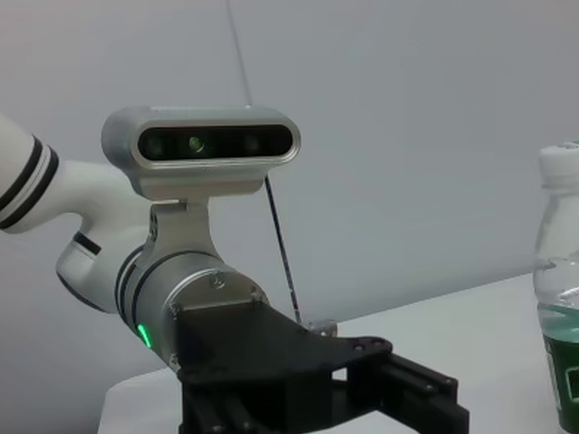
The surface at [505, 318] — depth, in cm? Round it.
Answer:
76
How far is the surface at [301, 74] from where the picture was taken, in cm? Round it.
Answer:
85
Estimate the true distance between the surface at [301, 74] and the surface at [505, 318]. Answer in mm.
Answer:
301
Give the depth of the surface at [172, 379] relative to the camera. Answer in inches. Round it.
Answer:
32
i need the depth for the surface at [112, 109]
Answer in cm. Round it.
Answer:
83
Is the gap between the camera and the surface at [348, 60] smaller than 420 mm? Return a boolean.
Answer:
false
